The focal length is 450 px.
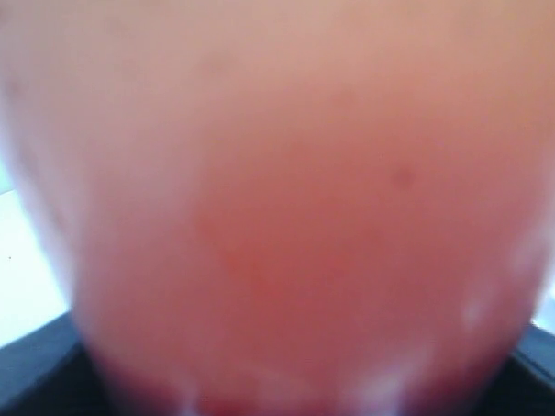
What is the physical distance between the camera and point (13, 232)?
45.8cm

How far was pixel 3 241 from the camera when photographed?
450mm

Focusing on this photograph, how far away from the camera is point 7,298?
38.9 centimetres

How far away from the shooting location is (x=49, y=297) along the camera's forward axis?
0.381 metres

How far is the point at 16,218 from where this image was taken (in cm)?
47.7

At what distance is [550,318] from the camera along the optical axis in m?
0.279
